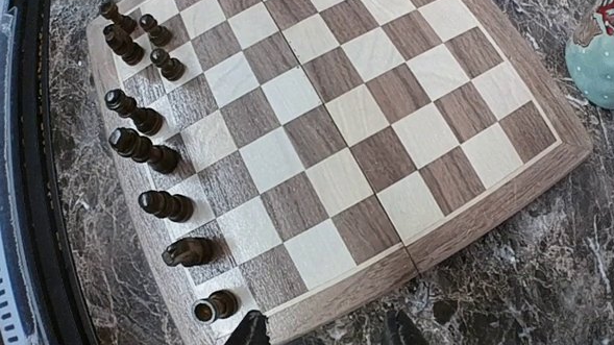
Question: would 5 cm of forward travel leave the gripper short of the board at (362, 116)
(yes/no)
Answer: Yes

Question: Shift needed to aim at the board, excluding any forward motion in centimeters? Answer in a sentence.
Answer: Move 2.1 cm to the right and 1.3 cm up to align with the board.

